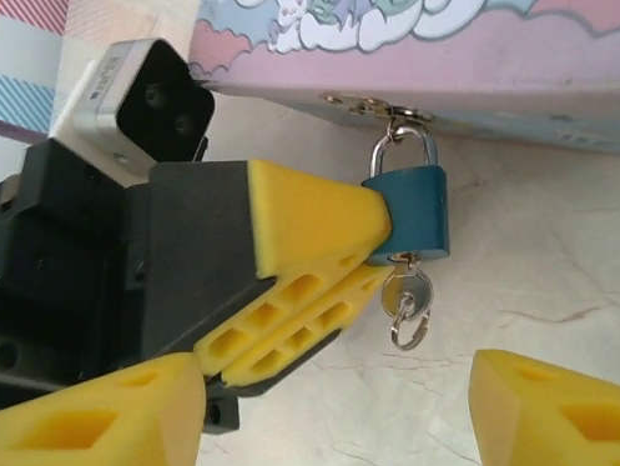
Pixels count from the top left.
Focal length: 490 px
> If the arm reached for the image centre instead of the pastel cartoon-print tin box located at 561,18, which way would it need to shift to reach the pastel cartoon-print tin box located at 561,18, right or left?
right
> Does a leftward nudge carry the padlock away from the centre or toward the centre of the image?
toward the centre
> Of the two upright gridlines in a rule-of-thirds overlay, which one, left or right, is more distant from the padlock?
left
